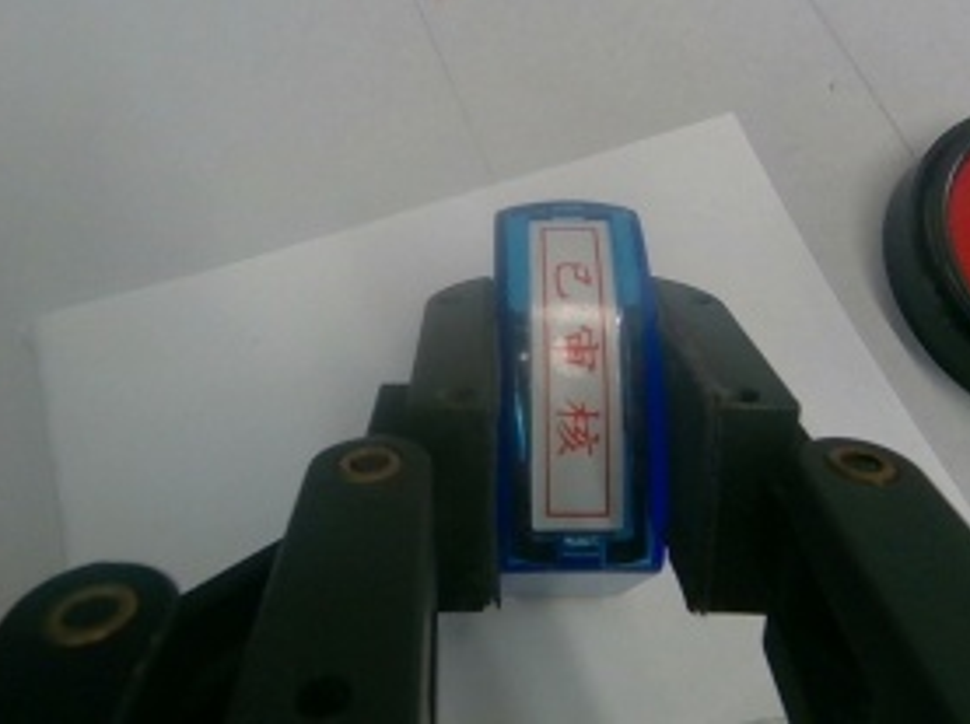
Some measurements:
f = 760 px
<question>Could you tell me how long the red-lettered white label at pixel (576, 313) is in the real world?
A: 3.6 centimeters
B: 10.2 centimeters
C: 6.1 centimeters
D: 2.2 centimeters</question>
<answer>A: 3.6 centimeters</answer>
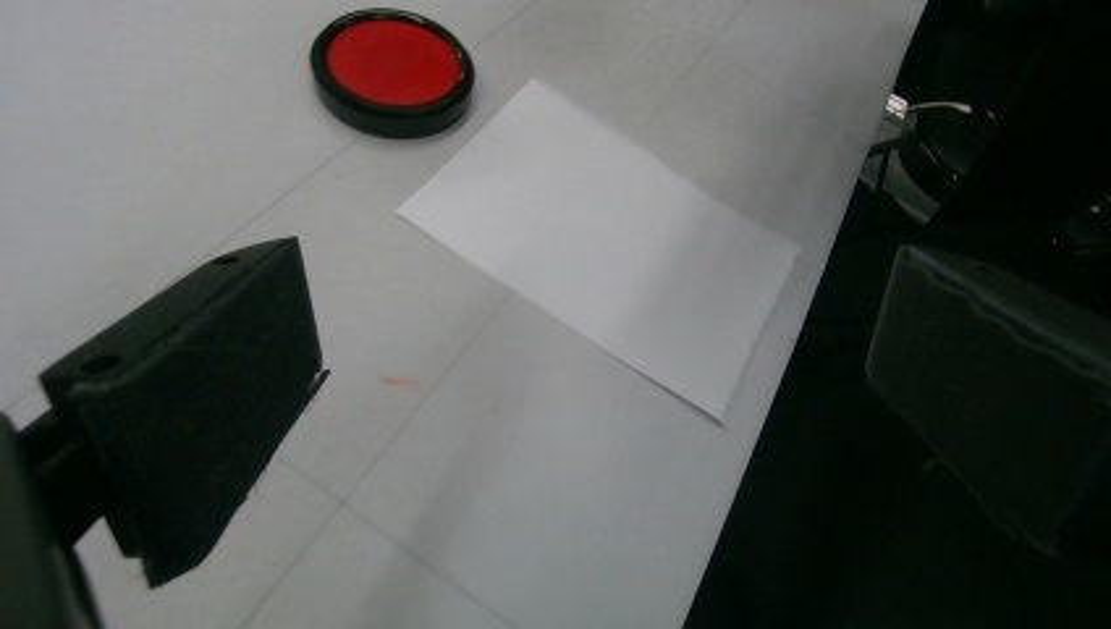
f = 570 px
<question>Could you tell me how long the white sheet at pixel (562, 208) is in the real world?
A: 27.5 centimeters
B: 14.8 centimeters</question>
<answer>B: 14.8 centimeters</answer>
